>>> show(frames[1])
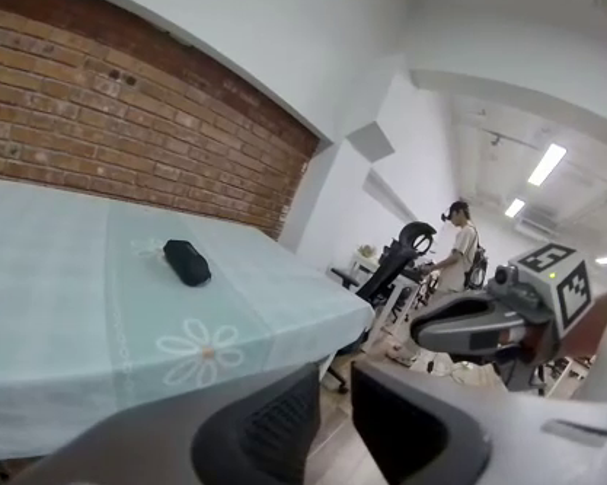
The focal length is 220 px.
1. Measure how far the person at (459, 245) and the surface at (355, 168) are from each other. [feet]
3.8 feet.
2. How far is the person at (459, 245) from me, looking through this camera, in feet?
5.4 feet.
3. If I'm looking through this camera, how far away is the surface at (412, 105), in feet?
4.5 feet.
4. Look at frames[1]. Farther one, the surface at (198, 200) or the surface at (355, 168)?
The surface at (355, 168).
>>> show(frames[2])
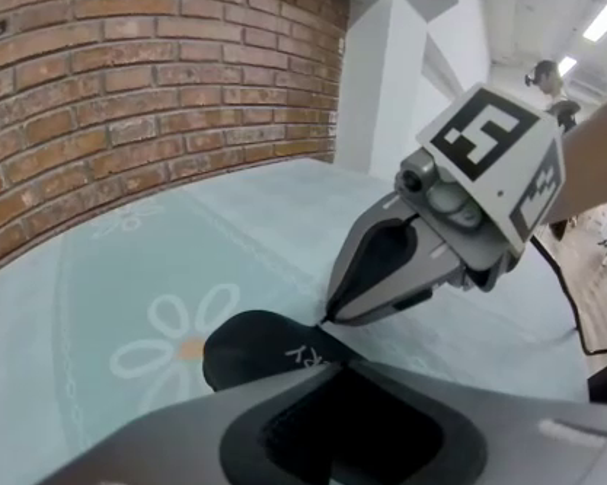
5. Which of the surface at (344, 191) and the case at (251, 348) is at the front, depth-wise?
The case at (251, 348).
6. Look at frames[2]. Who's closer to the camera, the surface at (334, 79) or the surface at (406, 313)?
The surface at (406, 313).
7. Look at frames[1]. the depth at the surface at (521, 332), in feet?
0.4 feet.
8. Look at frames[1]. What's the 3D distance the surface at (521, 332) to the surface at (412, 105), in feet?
5.8 feet.
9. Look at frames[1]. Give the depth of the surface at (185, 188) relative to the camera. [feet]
3.2 feet.
